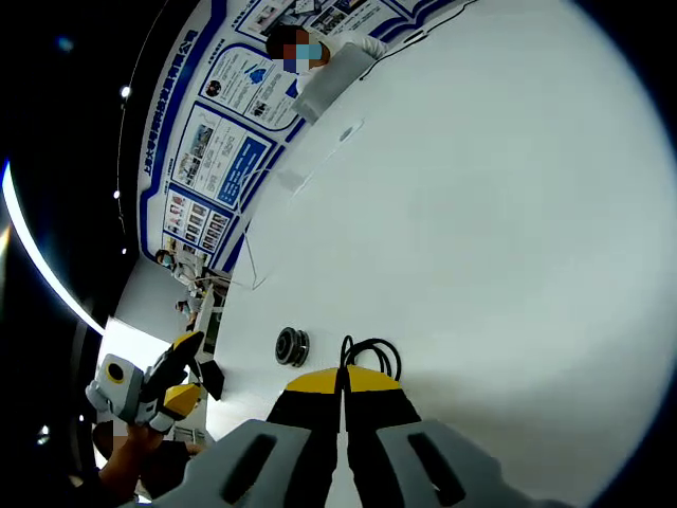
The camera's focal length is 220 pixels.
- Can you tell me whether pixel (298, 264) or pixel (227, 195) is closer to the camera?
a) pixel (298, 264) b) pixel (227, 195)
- a
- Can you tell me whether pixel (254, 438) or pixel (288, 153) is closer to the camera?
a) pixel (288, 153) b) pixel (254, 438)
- b
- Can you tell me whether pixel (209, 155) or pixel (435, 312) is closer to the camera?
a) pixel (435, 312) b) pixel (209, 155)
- a
